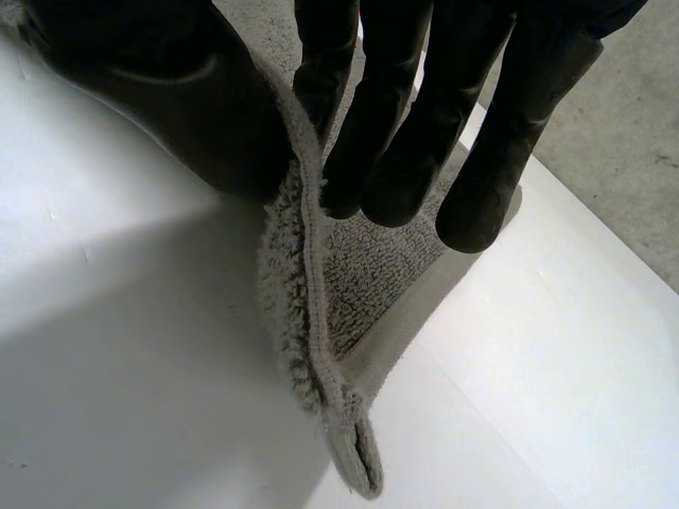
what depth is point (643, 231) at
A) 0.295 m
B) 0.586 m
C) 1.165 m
B

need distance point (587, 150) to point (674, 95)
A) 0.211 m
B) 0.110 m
B

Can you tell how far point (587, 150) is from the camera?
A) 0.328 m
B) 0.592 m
B

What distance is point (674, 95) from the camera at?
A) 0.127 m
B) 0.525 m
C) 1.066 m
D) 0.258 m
B

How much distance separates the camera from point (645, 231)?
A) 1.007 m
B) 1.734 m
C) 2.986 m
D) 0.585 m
D

